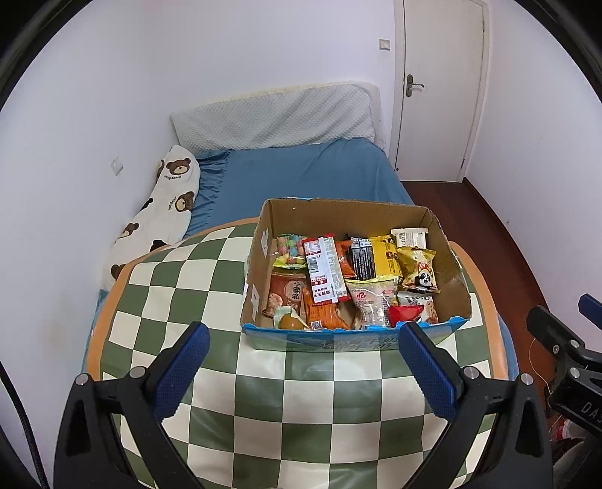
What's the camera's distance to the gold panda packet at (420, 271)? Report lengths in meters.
0.354 m.

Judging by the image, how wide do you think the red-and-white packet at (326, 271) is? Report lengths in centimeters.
5.4 cm.

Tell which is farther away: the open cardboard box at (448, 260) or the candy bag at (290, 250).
The candy bag.

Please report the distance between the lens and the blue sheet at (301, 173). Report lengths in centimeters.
127.5 cm.

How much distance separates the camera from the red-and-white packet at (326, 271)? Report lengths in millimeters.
389 mm.

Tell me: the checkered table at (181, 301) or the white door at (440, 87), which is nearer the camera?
The checkered table.

